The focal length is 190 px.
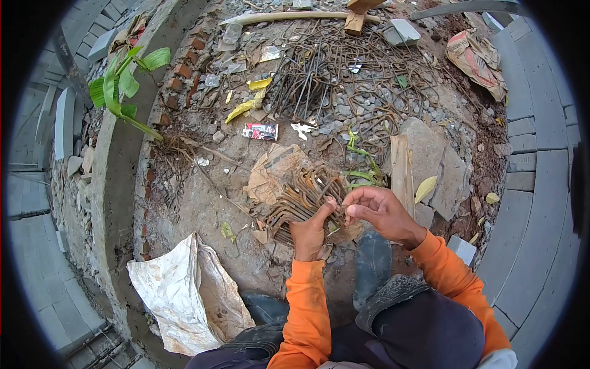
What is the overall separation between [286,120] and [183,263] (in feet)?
1.82

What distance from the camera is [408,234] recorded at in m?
0.27

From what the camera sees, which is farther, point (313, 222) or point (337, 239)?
point (337, 239)

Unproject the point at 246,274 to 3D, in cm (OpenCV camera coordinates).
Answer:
(-16.5, 27.4, 54.8)

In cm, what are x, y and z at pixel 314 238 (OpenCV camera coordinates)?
(3.0, 8.5, 32.1)

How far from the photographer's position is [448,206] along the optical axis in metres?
0.48

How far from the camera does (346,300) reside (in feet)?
1.76

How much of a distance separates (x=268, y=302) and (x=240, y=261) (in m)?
0.16

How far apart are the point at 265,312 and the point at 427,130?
734 millimetres

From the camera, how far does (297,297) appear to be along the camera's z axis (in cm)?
31.3

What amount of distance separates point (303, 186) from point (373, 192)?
0.440 feet

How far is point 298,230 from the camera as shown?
332 millimetres

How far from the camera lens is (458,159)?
45.4 centimetres

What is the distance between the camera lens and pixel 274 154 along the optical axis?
560 mm

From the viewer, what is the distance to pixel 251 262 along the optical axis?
22.16 inches

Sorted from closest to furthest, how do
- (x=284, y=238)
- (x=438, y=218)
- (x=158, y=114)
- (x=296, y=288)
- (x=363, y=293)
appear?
(x=296, y=288), (x=284, y=238), (x=363, y=293), (x=158, y=114), (x=438, y=218)

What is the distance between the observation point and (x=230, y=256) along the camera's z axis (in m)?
0.55

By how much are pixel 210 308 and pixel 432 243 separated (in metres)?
0.69

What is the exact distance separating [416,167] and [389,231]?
0.30 meters

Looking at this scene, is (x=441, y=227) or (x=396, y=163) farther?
(x=441, y=227)

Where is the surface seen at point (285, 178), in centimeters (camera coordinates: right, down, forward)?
(-3.5, -3.2, 56.1)

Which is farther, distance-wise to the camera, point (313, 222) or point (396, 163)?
point (396, 163)

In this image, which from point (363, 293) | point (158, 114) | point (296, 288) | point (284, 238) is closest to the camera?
point (296, 288)
